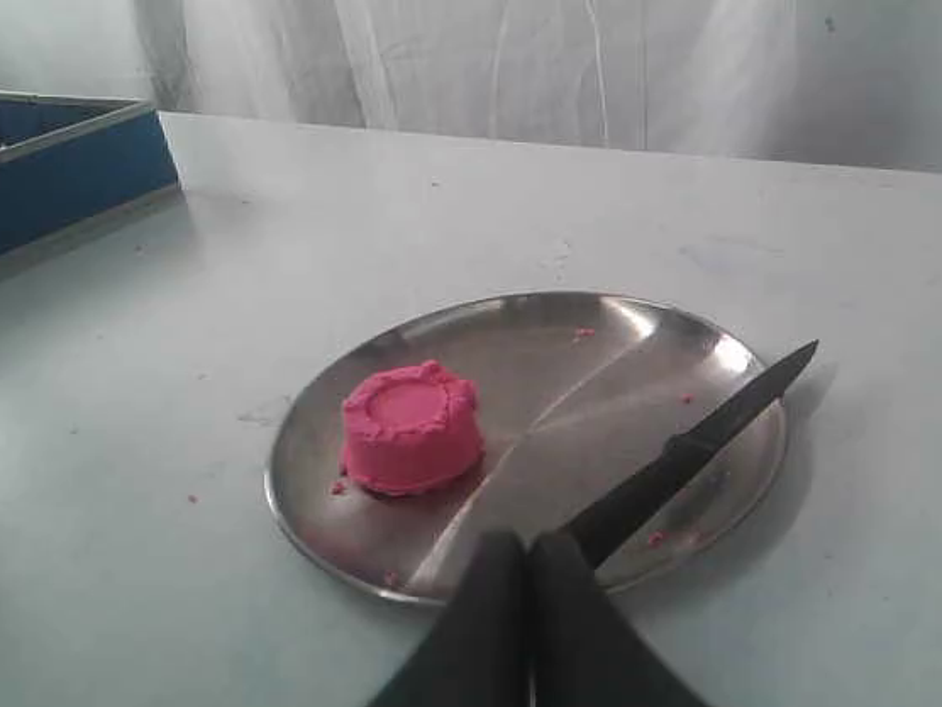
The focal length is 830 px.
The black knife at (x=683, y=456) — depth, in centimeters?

Looks like 40.0 cm.

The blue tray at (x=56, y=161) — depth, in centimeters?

Looks like 81.7 cm.

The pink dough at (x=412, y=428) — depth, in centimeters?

Looks like 40.9 cm.

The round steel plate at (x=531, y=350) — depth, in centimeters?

Looks like 52.8 cm.

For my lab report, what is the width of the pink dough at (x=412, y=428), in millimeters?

I'd put it at 68 mm.

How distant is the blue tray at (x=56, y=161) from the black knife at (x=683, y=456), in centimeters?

Somewhere around 71.1 cm.

